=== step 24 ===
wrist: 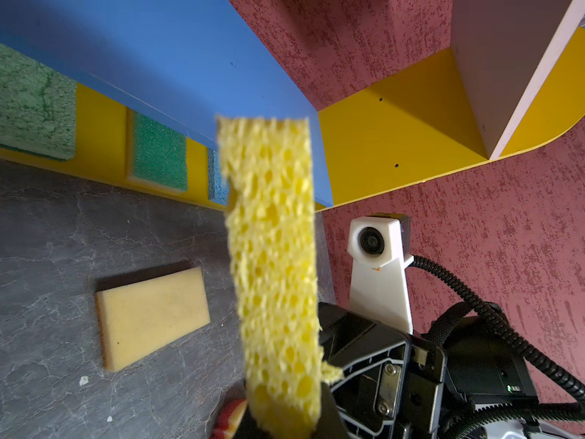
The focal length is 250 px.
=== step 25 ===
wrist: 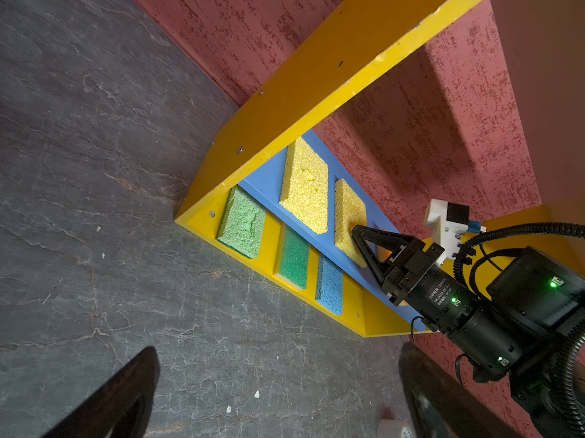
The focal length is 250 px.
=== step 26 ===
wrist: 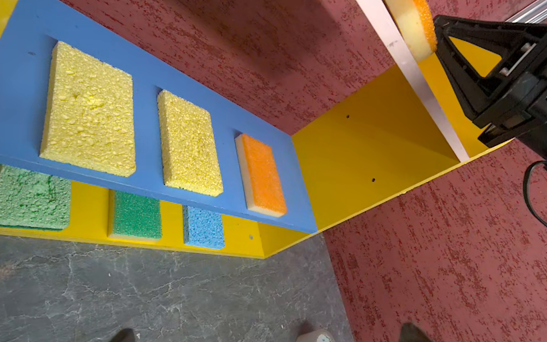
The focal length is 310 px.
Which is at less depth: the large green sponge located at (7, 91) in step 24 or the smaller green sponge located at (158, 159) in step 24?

large green sponge

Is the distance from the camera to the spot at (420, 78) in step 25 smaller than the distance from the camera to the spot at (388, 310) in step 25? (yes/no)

Yes

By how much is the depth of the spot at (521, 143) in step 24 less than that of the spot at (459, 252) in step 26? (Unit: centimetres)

38.9

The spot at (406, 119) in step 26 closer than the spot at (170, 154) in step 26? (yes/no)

No

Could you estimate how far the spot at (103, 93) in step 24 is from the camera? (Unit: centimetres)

15.8

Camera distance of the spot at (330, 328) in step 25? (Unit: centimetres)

52.5

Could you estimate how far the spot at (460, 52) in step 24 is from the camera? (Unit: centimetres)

36.7

